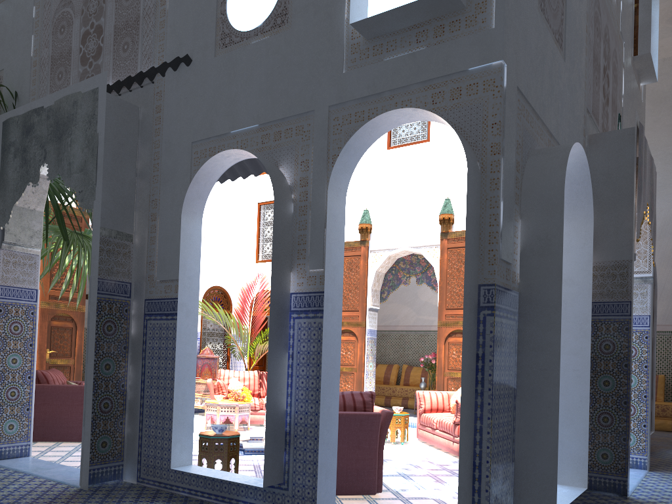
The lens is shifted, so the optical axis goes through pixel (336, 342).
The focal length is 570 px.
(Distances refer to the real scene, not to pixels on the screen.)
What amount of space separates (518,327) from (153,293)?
210 cm

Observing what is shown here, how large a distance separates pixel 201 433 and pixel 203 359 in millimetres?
4530

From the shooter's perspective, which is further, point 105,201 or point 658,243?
point 658,243

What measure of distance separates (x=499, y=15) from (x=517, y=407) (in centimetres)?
161

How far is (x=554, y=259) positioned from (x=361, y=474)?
6.06ft

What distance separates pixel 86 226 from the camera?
685cm

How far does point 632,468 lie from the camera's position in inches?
177

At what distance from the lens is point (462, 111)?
7.77ft

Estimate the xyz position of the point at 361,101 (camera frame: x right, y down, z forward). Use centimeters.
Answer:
(12, -111, 265)

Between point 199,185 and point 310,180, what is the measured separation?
2.27ft

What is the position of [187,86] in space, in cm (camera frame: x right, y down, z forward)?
(-86, -148, 332)

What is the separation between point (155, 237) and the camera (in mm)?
3431

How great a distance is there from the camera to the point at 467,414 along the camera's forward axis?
2.22 metres

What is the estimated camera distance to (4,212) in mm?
3891

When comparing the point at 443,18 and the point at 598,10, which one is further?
the point at 598,10

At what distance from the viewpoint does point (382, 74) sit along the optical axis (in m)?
2.58

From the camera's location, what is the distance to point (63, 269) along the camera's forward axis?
5.95m

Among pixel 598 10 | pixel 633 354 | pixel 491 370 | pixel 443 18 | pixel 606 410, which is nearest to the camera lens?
pixel 491 370

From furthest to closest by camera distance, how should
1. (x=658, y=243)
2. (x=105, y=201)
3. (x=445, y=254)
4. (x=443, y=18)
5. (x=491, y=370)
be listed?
(x=658, y=243), (x=445, y=254), (x=105, y=201), (x=443, y=18), (x=491, y=370)

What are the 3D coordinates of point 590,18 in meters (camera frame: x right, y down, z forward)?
(1.65, -2.10, 3.72)

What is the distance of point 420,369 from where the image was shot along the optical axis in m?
9.80

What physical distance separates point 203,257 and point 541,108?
6.46 metres

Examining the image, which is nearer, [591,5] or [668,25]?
[591,5]
